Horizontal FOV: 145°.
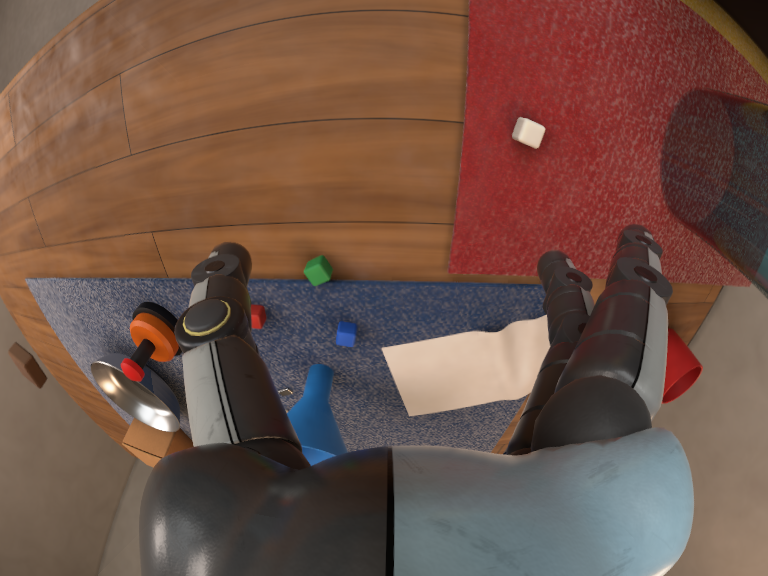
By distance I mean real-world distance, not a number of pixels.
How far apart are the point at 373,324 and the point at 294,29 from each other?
0.289 meters

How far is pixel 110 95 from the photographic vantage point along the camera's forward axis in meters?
0.172

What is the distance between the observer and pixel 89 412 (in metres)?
0.646

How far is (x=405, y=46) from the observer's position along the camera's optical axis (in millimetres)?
175

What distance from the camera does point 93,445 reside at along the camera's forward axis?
1713mm

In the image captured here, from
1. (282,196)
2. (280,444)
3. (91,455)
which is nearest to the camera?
(280,444)

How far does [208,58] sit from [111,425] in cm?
114.1

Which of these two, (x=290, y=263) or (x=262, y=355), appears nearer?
(x=290, y=263)

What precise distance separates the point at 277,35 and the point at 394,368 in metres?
0.366

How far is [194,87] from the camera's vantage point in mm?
185

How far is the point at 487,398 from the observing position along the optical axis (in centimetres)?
40.6

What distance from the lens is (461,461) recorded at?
0.034 m

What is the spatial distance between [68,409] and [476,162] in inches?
134.96

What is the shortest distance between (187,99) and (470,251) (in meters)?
0.295

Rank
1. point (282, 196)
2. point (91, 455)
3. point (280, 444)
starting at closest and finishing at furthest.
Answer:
point (280, 444)
point (282, 196)
point (91, 455)

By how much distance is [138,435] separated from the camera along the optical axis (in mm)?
485

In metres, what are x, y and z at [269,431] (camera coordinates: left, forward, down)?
(0.029, 0.067, 0.036)

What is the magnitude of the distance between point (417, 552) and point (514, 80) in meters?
0.262

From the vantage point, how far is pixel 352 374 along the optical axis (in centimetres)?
37.4

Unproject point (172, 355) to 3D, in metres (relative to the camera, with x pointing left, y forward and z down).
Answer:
(0.280, 0.327, 0.089)

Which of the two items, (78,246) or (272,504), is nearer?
(272,504)

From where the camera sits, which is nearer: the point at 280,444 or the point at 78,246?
the point at 280,444

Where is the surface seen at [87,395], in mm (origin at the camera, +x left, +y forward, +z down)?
(888, 557, 322)
